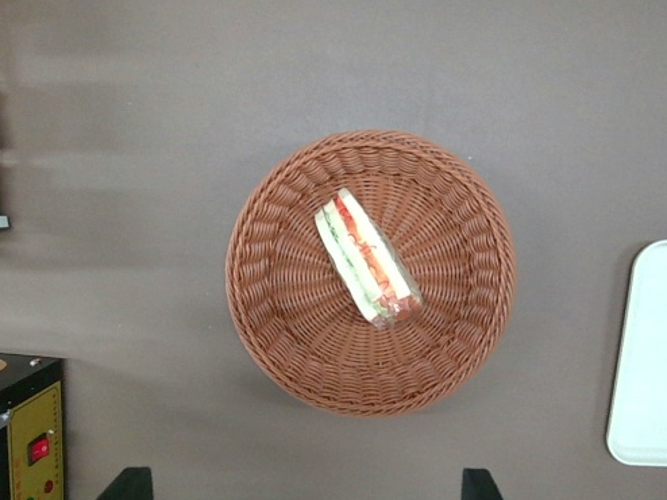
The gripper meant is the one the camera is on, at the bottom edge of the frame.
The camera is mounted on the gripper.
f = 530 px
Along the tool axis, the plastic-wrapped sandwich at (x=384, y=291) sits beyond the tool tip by 30.7 cm.
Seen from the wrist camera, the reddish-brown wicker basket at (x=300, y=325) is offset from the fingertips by 4.2 cm left.
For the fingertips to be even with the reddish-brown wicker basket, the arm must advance 42.2 cm.
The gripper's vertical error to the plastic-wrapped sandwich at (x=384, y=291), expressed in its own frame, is 1.7 cm up.
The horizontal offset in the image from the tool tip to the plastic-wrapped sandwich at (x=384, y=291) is 4.3 cm right.
